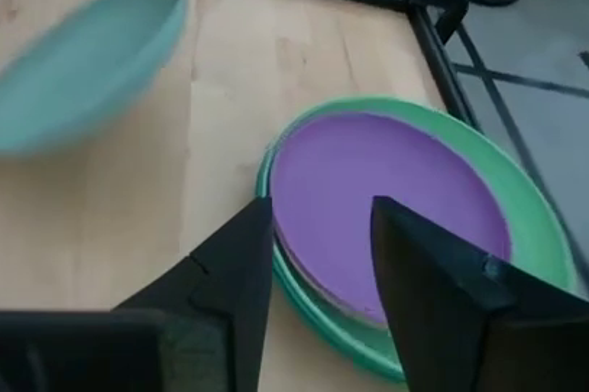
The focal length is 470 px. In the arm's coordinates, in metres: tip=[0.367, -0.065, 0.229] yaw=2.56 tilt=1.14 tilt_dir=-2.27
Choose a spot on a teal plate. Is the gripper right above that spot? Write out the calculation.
Teal plate: at (84, 73)
Going straight down, the gripper lands: below the picture
Offset right in the picture ~ -0.119 m
Offset up in the picture ~ 0.221 m
Picture right, in the arm's axes = (cos(yaw), sin(yaw)) = (cos(2.56), sin(2.56)) = (-0.836, 0.549)
Picture up, in the arm's axes = (-sin(yaw), cos(yaw)) = (-0.549, -0.836)
Move = offset right * picture right + offset up * picture up = -0.119 * (-0.836, 0.549) + 0.221 * (-0.549, -0.836) = (-0.022, -0.250) m
Goal = tip + move = (0.367, -0.065) + (-0.022, -0.250) = (0.345, -0.315) m
Distance to move = sqrt((-0.022)**2 + (-0.250)**2) = 0.251 m
Lined up (within 0.02 m)? 0.251 >= 0.02, so no
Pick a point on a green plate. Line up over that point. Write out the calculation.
Green plate: at (543, 259)
Going straight down, the gripper lands: below the picture
Offset right in the picture ~ 0.252 m
Offset up in the picture ~ 0.119 m
Picture right, in the arm's axes = (cos(yaw), sin(yaw)) = (cos(2.56), sin(2.56)) = (-0.836, 0.549)
Picture up, in the arm's axes = (-sin(yaw), cos(yaw)) = (-0.549, -0.836)
Move = offset right * picture right + offset up * picture up = 0.252 * (-0.836, 0.549) + 0.119 * (-0.549, -0.836) = (-0.276, 0.039) m
Goal = tip + move = (0.367, -0.065) + (-0.276, 0.039) = (0.091, -0.026) m
Distance to move = sqrt((-0.276)**2 + 0.039**2) = 0.279 m
Lined up before the move (within 0.02 m)? 0.279 >= 0.02, so no
